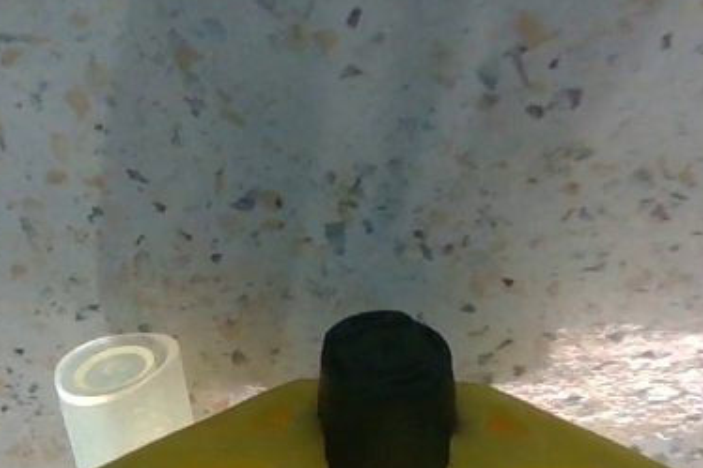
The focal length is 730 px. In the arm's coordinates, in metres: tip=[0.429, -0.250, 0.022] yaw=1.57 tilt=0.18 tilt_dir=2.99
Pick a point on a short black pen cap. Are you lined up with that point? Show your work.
Short black pen cap: at (386, 371)
Going straight down, the gripper lands at: (387, 427)
Offset right in the picture ≈ 0.000 m
Offset up in the picture ≈ 0.015 m
Picture right, in the arm's axes = (cos(yaw), sin(yaw)) = (cos(1.57), sin(1.57)) = (0.001, 1.000)
Picture up, in the arm's axes = (-sin(yaw), cos(yaw)) = (-1.000, 0.001)
Move = offset right * picture right + offset up * picture up = 0.000 * (0.001, 1.000) + 0.015 * (-1.000, 0.001) = (-0.015, 0.000) m
Target = tip + move = (0.429, -0.250) + (-0.015, 0.000) = (0.414, -0.250) m
Distance to move = sqrt((-0.015)^2 + 0.000^2) = 0.015 m
Lined up (within 0.02 m)? 0.015 < 0.02, so yes
